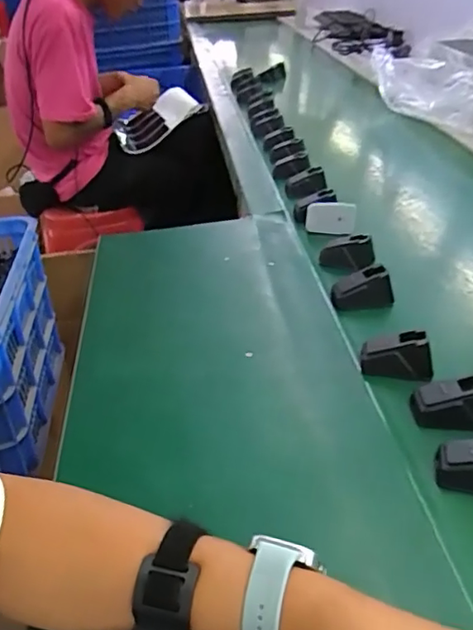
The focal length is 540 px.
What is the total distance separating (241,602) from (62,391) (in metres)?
0.89

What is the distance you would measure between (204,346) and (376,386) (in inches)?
7.24

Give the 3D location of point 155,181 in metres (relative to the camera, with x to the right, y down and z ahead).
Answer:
(-0.243, -0.382, 1.577)

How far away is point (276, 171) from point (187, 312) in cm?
47.5

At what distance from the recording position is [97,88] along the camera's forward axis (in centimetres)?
140.1

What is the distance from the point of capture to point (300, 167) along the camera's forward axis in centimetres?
100.5

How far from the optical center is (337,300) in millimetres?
674

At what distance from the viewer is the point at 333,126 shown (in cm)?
167.3

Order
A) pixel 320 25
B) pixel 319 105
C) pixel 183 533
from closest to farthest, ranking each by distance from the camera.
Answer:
pixel 183 533 → pixel 319 105 → pixel 320 25

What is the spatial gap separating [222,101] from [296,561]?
1414 millimetres

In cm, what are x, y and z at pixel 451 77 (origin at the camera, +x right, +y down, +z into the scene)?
(45.0, -50.4, 127.4)

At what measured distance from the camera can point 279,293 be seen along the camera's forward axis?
0.70 metres

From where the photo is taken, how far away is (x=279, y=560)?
30.2cm

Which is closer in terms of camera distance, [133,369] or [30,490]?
[30,490]

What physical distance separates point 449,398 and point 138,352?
0.32 meters

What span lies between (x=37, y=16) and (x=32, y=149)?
0.33 m

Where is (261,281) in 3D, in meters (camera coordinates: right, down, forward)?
(0.029, -0.041, 0.718)

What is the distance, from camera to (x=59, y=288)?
1.20 metres

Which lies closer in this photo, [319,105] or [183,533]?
[183,533]

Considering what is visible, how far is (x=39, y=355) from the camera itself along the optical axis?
3.169ft

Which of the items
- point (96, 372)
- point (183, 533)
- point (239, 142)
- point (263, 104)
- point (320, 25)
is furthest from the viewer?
point (320, 25)

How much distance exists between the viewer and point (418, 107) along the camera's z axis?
1.39 m

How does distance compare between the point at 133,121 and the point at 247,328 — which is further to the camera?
the point at 133,121
